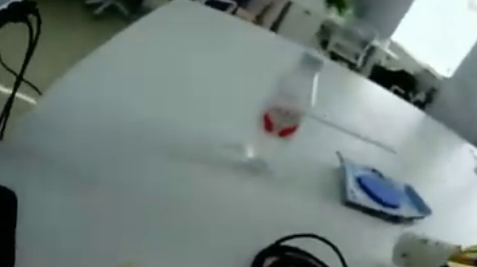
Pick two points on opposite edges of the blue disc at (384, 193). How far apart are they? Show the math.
Actual size ≈ 8.9 cm
Opposite edges: (364, 173), (398, 207)
Apparent size = sqrt((398 - 364)^2 + (207 - 173)^2) = 48 px
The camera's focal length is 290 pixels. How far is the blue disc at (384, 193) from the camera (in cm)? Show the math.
Depth = focal length * actual size / apparent size = 290 * 8.9 / 48 = 53.8 cm
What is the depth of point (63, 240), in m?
0.193
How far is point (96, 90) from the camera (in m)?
0.357
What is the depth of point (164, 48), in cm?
55.5
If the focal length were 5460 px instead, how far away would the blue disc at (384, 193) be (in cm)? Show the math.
Depth = focal length * actual size / apparent size = 5460 * 8.9 / 48 = 1012.4 cm
